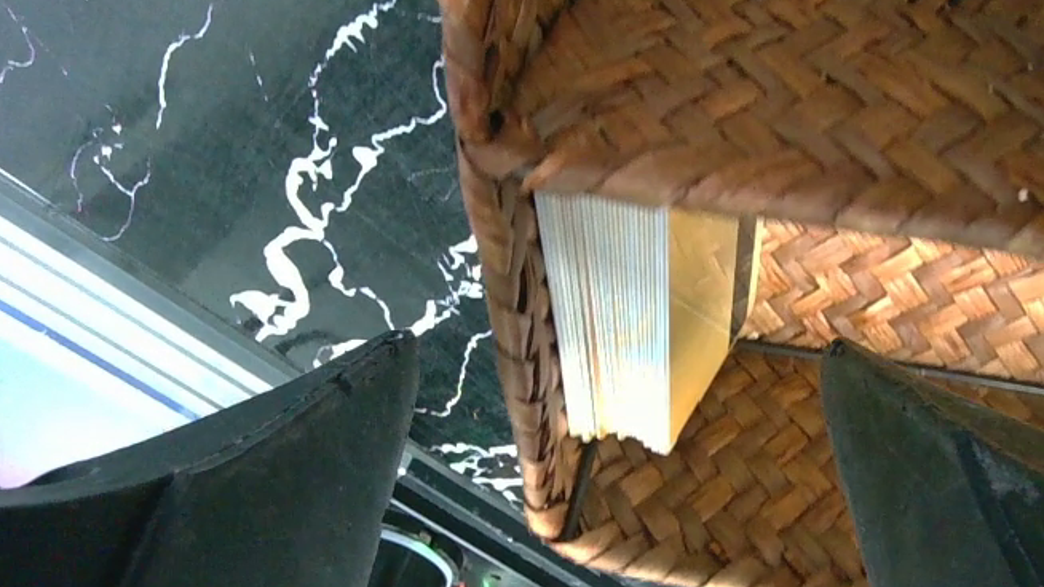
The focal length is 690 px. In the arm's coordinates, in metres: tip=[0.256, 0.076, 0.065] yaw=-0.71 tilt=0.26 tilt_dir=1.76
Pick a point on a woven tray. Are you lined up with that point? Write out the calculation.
Woven tray: pixel (889, 64)
Going straight down, the gripper lands at: (615, 351)
Offset right in the picture ≈ 0.042 m
Offset up in the picture ≈ 0.068 m
Picture right, in the arm's axes = (cos(yaw), sin(yaw)) = (cos(-0.71), sin(-0.71)) = (0.758, -0.652)
Picture up, in the arm's axes = (-sin(yaw), cos(yaw)) = (0.652, 0.758)
Move = offset right * picture right + offset up * picture up = 0.042 * (0.758, -0.652) + 0.068 * (0.652, 0.758) = (0.076, 0.024) m
New position = tip + move = (0.256, 0.076) + (0.076, 0.024) = (0.332, 0.100) m
Distance to move = sqrt(0.076^2 + 0.024^2) = 0.080 m
Lined up (within 0.02 m)? 0.080 >= 0.02, so no
